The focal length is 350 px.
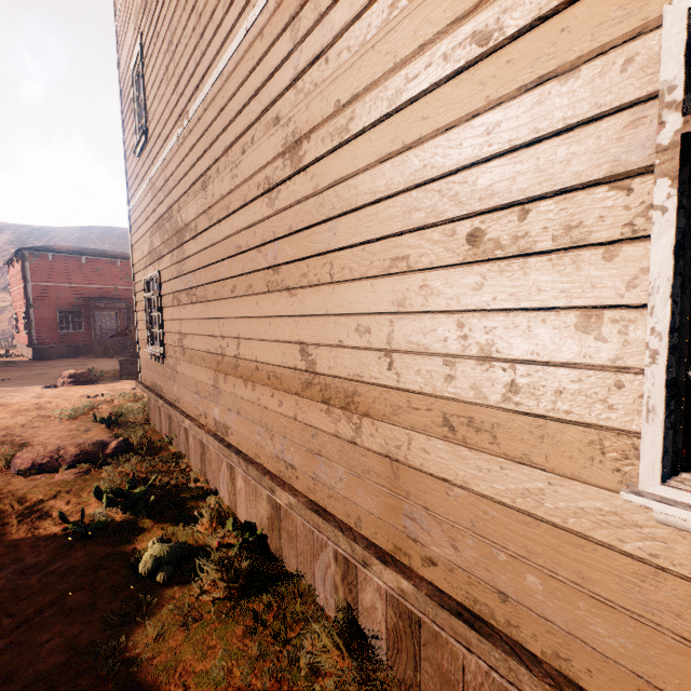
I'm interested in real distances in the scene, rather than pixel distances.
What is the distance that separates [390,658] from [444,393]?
1.98 metres

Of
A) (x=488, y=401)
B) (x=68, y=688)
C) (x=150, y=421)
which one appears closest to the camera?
(x=488, y=401)

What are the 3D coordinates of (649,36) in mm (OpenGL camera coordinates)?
(941, 957, -1069)

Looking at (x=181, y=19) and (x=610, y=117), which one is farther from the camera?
(x=181, y=19)

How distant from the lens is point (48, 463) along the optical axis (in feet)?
18.7

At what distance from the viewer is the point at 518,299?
1.41 meters

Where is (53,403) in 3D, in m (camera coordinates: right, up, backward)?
(-8.95, -1.77, -10.59)

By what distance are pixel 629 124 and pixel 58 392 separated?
52.1ft

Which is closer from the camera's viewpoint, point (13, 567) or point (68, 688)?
point (68, 688)

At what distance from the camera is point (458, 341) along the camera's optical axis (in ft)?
5.39

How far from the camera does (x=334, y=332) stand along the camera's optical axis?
7.80ft

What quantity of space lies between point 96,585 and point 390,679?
2.82 meters

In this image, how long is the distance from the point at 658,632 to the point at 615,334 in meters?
1.00

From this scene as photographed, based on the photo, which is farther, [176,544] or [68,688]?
[176,544]

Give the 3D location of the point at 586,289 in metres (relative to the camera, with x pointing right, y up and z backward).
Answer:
(0.86, 0.20, -1.23)

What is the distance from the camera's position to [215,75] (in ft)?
11.8

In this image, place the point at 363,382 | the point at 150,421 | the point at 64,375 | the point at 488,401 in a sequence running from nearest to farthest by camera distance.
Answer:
the point at 488,401
the point at 363,382
the point at 150,421
the point at 64,375

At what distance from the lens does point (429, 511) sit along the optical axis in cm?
184

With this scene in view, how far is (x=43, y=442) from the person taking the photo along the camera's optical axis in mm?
7238

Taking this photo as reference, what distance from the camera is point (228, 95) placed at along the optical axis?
3410mm

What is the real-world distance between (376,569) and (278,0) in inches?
159

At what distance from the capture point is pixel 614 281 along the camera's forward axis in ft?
3.84

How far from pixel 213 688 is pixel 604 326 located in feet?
10.4
